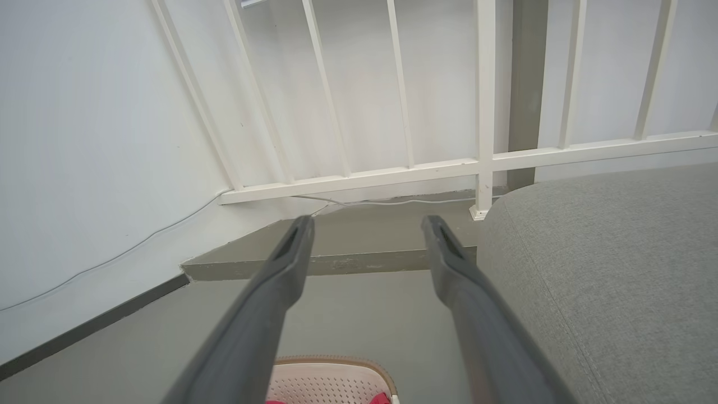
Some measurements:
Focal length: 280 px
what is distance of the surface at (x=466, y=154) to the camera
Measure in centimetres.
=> ~100.0 cm
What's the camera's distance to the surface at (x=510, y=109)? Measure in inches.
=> ~36.3 in
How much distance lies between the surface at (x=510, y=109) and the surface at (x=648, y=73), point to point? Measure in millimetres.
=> ~353 mm
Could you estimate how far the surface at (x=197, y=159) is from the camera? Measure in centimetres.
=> ~87.4 cm
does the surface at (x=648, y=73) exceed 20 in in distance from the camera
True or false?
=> true
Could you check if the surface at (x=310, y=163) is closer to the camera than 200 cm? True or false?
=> true
